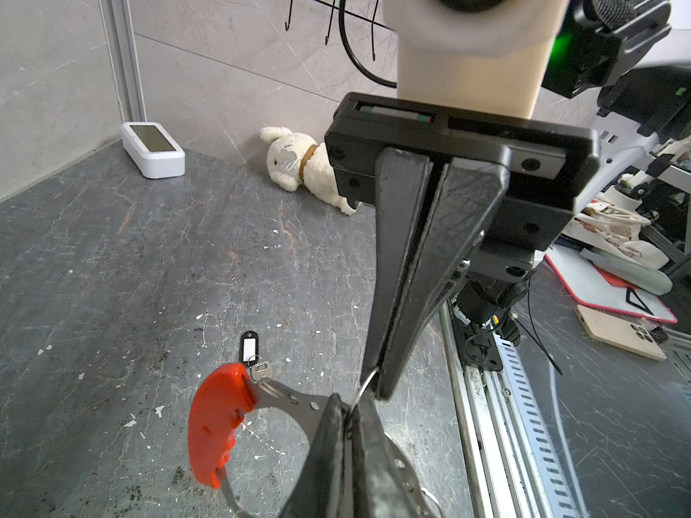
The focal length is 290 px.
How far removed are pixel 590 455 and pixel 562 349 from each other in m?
0.174

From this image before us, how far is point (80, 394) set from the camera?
0.995 ft

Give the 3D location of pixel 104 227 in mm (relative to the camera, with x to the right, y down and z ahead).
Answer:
(-373, -46, 451)

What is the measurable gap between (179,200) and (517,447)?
64.4cm

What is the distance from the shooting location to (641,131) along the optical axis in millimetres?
305

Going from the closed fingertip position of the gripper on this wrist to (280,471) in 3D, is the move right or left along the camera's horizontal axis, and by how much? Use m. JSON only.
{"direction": "left", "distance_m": 0.066}

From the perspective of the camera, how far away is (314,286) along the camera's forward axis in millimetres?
485

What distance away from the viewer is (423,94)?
0.372 ft

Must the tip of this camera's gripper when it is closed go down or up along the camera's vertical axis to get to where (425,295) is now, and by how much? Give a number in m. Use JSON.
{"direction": "up", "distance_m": 0.036}

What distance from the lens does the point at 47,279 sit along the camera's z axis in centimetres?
37.3

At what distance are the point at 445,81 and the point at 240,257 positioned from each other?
0.439 metres

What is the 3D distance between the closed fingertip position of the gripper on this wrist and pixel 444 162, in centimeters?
8.7

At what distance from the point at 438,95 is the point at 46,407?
16.44 inches

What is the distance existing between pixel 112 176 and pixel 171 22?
1.013 ft

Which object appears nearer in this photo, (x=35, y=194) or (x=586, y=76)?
(x=586, y=76)

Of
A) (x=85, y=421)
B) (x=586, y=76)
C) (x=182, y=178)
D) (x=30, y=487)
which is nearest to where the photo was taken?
(x=586, y=76)

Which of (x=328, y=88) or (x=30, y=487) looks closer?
(x=30, y=487)

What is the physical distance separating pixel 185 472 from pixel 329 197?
48.9 centimetres

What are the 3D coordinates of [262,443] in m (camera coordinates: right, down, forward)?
(-0.087, 0.182, 0.317)

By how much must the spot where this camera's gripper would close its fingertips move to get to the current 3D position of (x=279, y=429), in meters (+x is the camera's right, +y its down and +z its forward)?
(-0.073, 0.129, 0.233)

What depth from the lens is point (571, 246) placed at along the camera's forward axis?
814mm

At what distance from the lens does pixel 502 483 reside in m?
0.353

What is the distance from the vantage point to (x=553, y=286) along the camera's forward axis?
0.672 m

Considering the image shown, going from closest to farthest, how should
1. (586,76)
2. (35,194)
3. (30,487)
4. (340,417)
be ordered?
(340,417)
(586,76)
(30,487)
(35,194)

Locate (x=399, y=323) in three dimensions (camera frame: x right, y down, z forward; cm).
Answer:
(1.7, 1.9, 9.4)

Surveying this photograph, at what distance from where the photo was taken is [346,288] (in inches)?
19.71

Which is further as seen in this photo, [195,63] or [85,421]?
[195,63]
